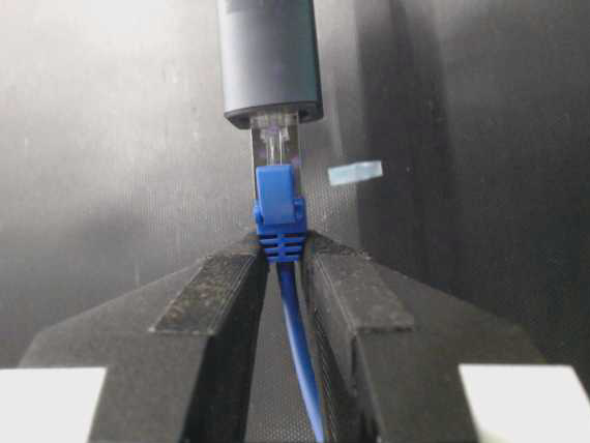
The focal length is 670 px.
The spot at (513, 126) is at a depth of 22 centimeters.
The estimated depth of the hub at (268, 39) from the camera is 15 centimeters.
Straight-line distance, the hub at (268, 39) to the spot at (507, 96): 10 centimeters.
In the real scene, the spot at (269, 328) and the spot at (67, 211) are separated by 9 centimeters, point to point.
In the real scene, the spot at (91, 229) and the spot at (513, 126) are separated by 15 centimeters, point to point.
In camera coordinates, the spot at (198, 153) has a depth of 24 centimeters.
